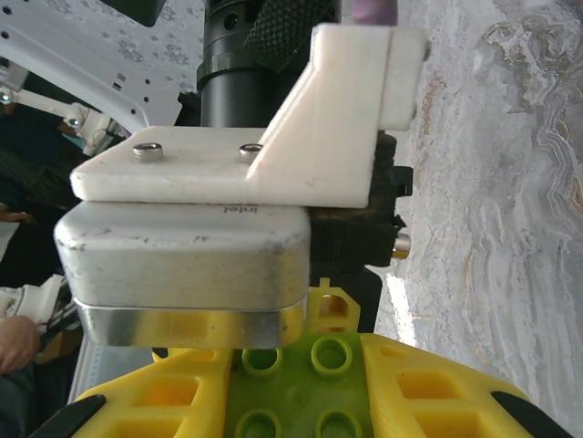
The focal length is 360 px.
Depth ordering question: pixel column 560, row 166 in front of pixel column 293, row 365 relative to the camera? no
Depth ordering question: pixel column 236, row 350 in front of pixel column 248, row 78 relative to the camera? yes
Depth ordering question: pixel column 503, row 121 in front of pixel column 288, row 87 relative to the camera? no
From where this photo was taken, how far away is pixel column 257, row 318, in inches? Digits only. 2.3
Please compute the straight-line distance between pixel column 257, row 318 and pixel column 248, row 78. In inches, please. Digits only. 3.6
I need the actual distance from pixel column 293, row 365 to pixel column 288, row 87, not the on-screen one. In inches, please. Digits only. 3.6
